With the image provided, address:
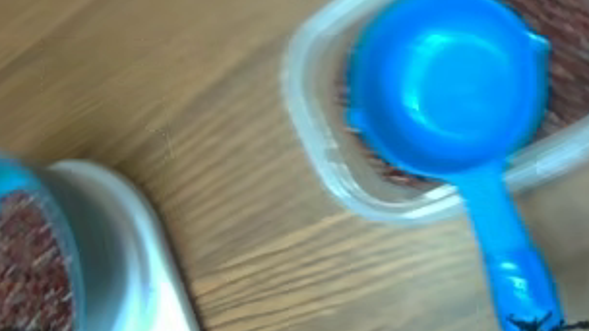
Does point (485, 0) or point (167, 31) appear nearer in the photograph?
point (485, 0)

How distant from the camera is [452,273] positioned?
1.209ft

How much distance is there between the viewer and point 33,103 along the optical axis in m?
0.480

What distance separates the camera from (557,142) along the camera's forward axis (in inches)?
11.21

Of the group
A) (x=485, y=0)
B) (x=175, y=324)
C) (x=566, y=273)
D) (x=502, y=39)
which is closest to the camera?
(x=485, y=0)

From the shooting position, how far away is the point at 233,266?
0.422 m

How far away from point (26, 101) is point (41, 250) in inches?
5.22

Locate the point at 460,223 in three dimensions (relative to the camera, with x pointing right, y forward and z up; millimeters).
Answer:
(95, 365, -33)

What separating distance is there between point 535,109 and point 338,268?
0.543ft

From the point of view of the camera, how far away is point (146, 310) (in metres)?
0.421

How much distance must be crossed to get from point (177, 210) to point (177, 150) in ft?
0.136

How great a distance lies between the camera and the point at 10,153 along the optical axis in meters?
0.491

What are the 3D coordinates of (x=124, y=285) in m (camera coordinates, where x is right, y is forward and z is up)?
(-0.106, 0.394, -0.074)

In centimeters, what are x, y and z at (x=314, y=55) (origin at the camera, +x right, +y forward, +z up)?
(1.0, 32.0, 5.7)

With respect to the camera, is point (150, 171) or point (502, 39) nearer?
point (502, 39)

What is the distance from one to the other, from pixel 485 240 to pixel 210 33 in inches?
9.12

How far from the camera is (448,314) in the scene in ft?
1.218

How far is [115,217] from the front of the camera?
15.87 inches

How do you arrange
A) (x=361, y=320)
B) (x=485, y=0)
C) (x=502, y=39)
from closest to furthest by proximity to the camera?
(x=485, y=0), (x=502, y=39), (x=361, y=320)

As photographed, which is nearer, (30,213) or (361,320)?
(361,320)

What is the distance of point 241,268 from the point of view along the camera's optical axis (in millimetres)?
420

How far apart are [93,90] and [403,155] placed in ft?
0.840

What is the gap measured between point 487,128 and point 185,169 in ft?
0.681
